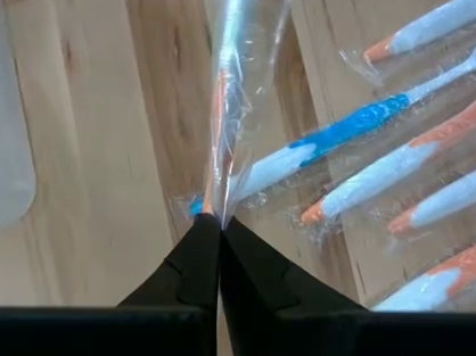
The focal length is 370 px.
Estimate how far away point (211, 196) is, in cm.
19.4
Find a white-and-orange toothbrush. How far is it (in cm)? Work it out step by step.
Pixel: (459, 272)
Opposite edges: (458, 253), (475, 281)
Apparent span = sqrt((475 - 458)**2 + (281 - 253)**2) = 33 px
Actual span ~ 1.5 cm
Depth = focal length * actual span / apparent span = 370 * 1.5 / 33 = 16.8 cm
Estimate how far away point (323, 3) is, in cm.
19.2
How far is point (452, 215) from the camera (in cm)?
17.5
